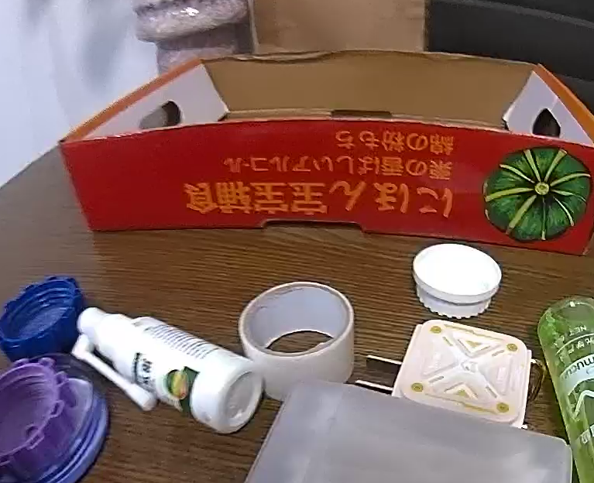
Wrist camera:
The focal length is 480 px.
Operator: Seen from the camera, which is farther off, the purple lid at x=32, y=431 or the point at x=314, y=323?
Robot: the point at x=314, y=323
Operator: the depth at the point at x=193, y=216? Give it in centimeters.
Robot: 28.8 centimeters
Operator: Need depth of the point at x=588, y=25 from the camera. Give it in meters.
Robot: 0.353 meters
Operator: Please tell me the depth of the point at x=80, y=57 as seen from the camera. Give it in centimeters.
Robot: 68.7 centimeters
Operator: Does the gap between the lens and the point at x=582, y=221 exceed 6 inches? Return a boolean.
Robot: true
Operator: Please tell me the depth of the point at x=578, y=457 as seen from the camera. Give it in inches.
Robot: 4.8 inches
